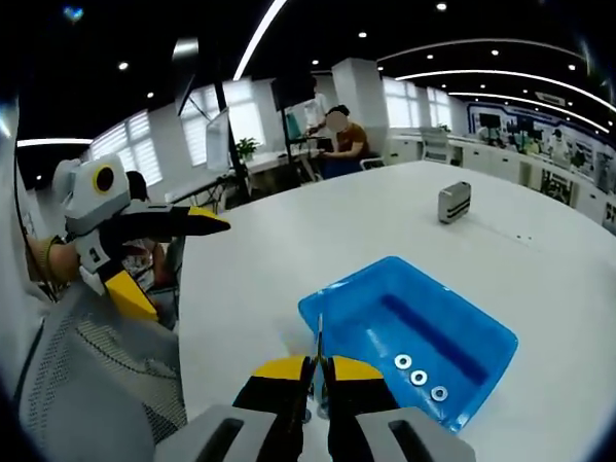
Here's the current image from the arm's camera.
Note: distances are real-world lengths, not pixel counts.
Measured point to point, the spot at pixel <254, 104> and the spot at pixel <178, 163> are 1865 millimetres apart.
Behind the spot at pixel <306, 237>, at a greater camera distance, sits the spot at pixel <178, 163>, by 3100 millimetres.
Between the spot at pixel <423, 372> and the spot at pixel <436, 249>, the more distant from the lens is the spot at pixel <436, 249>.
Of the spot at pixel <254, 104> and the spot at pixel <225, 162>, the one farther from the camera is the spot at pixel <254, 104>.
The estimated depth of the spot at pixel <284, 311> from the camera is 252 millimetres.
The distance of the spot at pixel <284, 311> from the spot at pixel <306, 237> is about 191 millimetres.
